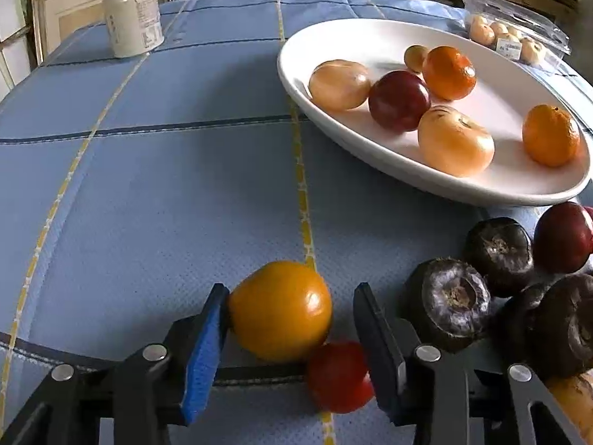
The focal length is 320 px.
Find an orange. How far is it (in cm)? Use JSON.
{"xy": [280, 308], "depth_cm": 10.1}
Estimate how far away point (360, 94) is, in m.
0.195
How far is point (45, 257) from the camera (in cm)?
14.6
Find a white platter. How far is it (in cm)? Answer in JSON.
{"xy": [505, 92], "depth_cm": 25.8}
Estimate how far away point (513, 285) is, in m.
0.124
